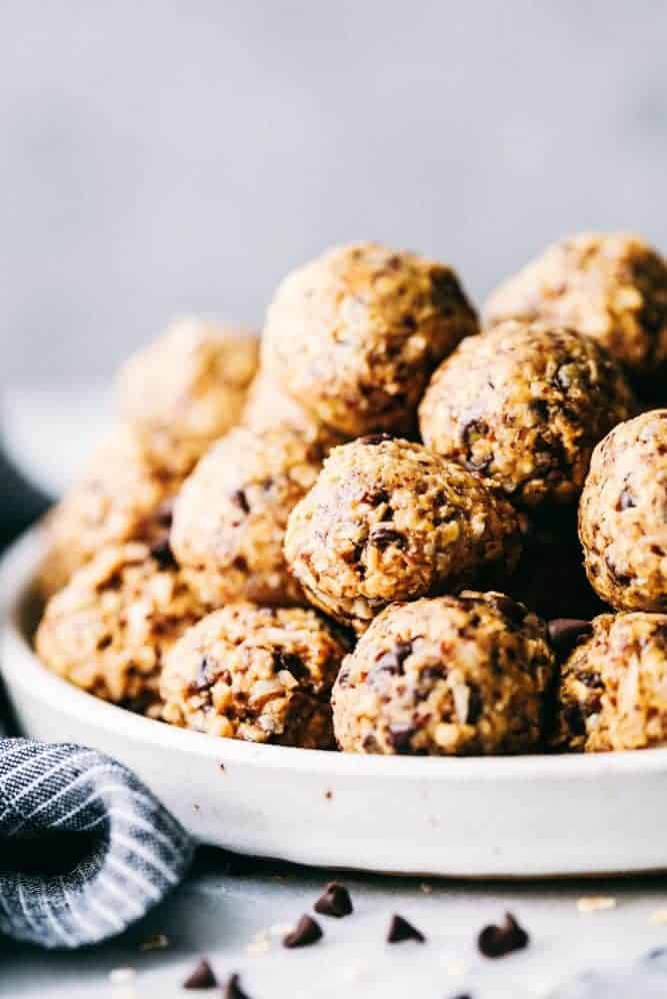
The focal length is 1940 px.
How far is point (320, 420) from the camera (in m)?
0.367
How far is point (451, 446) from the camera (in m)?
0.341
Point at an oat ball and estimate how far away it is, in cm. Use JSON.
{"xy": [395, 528], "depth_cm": 32.3}
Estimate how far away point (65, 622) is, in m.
0.378
